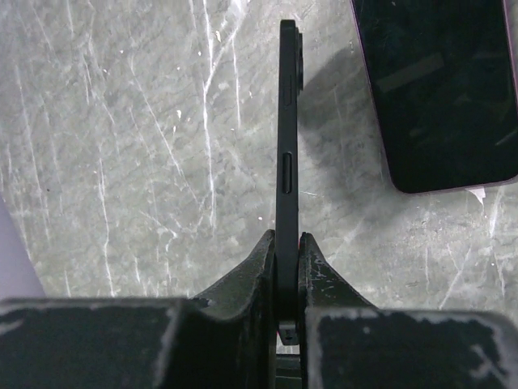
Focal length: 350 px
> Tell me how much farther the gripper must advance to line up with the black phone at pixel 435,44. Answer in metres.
~0.092 m.
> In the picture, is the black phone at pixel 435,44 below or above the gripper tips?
Above.
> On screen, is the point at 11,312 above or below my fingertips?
Below.
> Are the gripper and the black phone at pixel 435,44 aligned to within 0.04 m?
No.
